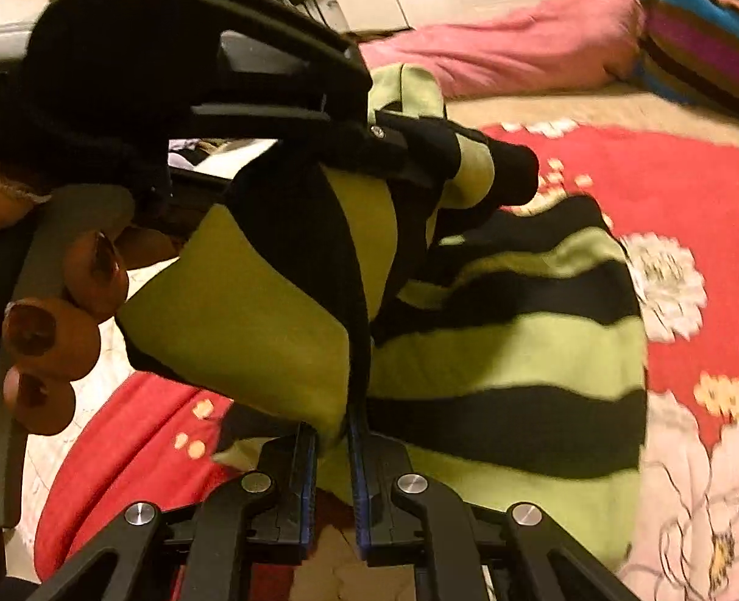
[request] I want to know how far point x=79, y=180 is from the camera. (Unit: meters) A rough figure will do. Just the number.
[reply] 0.06
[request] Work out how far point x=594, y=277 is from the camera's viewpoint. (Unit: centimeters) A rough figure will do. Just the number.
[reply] 18
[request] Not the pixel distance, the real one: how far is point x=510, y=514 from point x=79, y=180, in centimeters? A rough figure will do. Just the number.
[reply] 12
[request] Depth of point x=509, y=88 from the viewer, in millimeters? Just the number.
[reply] 629
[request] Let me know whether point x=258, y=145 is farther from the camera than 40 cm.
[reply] yes
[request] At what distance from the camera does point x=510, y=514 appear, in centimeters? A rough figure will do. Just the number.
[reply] 7
